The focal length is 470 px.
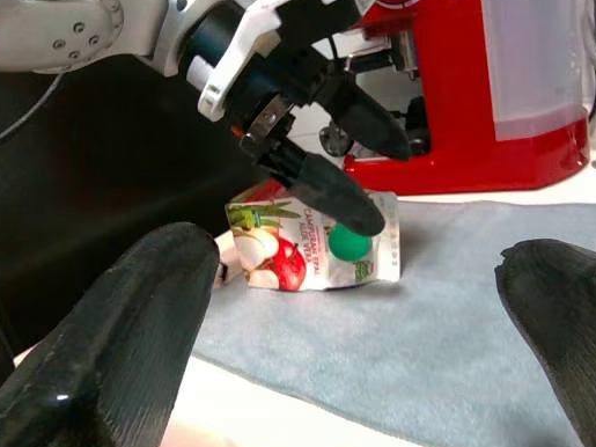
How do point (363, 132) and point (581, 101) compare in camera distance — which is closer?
point (363, 132)

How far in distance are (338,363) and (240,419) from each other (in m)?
0.056

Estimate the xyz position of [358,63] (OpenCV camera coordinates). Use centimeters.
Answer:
(7.2, -19.2, 55.2)

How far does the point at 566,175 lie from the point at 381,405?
35.6 centimetres

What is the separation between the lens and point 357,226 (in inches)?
10.65

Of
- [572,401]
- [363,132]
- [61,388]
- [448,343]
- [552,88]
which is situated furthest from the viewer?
[552,88]

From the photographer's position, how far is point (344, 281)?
12.81 inches

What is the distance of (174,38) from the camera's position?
259 mm

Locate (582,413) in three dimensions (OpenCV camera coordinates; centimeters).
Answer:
(4.7, 3.2, 7.6)

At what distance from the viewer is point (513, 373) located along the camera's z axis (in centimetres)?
20.7

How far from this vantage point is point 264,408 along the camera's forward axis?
23.6 centimetres

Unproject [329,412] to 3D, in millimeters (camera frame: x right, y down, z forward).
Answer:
(14, 87, 219)

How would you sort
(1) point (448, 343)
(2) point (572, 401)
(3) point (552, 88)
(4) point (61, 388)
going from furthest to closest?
(3) point (552, 88)
(1) point (448, 343)
(2) point (572, 401)
(4) point (61, 388)

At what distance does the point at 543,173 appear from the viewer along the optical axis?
0.438 m

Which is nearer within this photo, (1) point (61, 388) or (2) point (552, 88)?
(1) point (61, 388)

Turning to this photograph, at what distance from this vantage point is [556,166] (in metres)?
0.442

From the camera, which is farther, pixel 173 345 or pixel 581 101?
pixel 581 101

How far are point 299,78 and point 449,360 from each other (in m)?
0.164

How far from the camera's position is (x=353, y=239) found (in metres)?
0.315

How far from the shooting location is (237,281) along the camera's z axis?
0.380 meters

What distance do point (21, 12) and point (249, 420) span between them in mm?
213

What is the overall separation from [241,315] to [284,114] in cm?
14.9

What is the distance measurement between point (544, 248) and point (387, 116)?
23.1 centimetres
